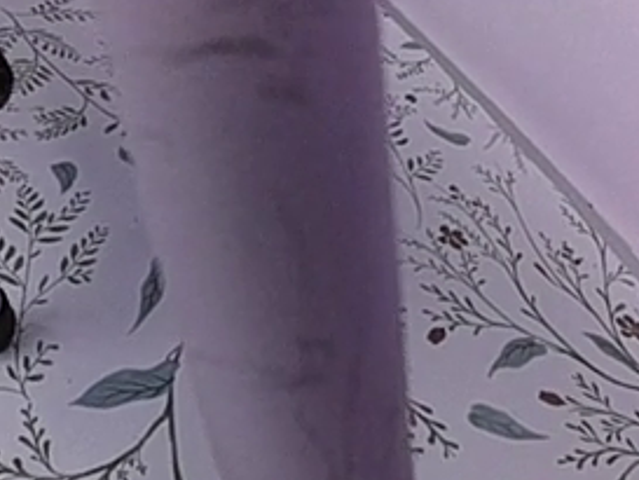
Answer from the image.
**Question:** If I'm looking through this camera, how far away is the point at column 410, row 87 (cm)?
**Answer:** 47 cm.

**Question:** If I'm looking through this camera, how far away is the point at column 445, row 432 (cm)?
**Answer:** 28 cm.

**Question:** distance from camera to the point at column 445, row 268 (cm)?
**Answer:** 35 cm.

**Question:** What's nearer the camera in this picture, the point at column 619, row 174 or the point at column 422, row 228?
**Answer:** The point at column 422, row 228.

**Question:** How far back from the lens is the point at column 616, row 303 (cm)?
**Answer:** 35 cm.

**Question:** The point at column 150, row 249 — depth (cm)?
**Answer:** 32 cm.

